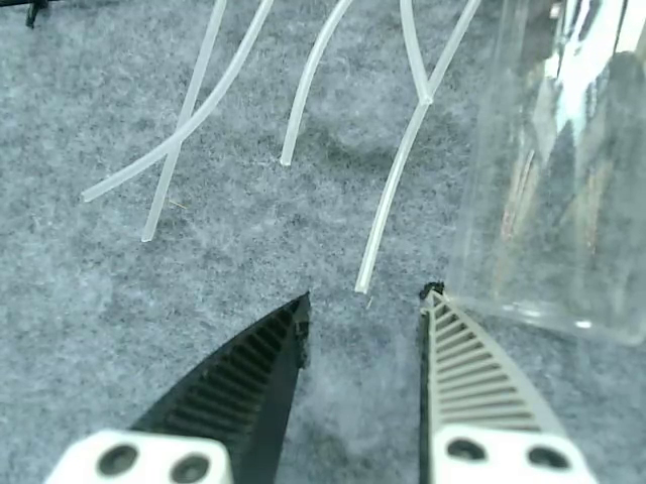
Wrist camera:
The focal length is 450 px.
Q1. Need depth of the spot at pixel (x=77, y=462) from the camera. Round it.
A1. about 7 cm

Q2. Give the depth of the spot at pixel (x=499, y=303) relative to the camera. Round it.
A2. about 13 cm

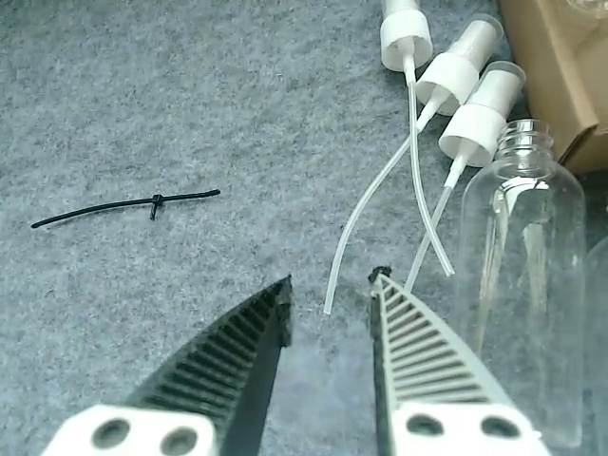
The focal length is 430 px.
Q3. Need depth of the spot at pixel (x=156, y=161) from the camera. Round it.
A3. about 23 cm

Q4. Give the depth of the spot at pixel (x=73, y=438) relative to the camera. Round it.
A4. about 7 cm

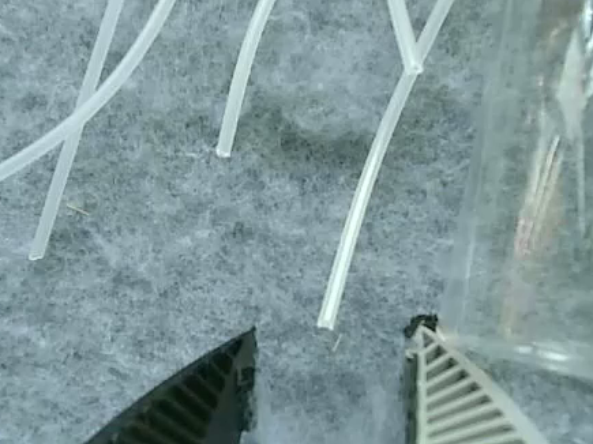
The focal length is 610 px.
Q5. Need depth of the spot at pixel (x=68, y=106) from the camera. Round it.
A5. about 15 cm

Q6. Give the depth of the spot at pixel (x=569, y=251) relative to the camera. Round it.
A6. about 13 cm

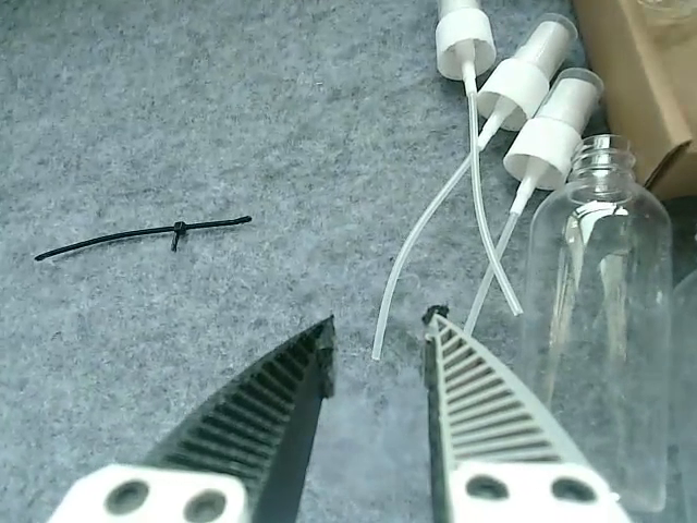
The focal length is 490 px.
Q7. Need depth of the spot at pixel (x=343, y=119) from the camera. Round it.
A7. about 22 cm

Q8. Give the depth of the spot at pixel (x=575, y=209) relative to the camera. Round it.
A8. about 17 cm

